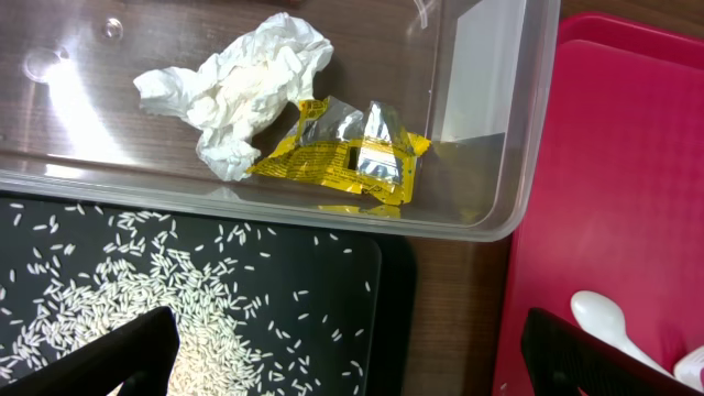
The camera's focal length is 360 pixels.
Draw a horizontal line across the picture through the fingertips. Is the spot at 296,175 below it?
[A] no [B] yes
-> A
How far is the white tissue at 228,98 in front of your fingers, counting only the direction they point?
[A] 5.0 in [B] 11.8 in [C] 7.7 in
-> A
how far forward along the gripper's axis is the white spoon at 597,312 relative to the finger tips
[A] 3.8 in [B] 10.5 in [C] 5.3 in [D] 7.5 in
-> C
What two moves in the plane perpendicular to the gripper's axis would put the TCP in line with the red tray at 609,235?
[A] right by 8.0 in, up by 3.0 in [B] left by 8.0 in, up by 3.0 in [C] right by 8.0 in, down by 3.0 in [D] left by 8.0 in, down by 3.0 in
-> C
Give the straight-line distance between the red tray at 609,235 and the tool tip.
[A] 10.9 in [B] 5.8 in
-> A
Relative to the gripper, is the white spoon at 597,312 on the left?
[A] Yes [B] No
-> B
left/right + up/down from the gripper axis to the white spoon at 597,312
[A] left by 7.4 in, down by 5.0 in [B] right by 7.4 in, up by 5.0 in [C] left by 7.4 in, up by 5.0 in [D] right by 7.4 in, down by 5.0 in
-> D
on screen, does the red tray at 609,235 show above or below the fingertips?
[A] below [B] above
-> B
